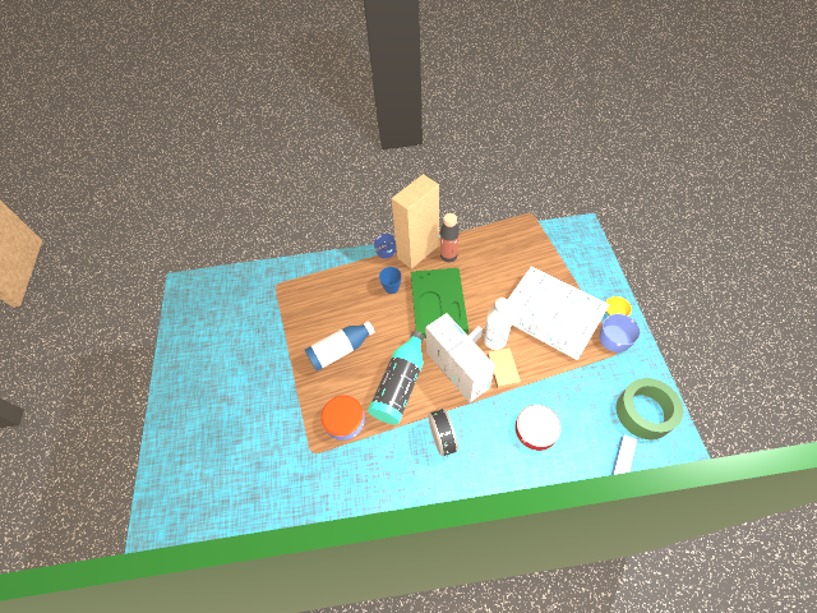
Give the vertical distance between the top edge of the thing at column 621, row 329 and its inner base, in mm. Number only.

41

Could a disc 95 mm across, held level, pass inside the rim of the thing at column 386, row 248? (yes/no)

No.

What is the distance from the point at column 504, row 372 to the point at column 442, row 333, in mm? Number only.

170

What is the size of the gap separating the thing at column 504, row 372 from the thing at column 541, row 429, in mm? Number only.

57

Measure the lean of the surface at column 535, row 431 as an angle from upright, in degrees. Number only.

90

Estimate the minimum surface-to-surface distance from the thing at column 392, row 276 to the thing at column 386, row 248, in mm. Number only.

63

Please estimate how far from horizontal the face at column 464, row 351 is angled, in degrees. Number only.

0

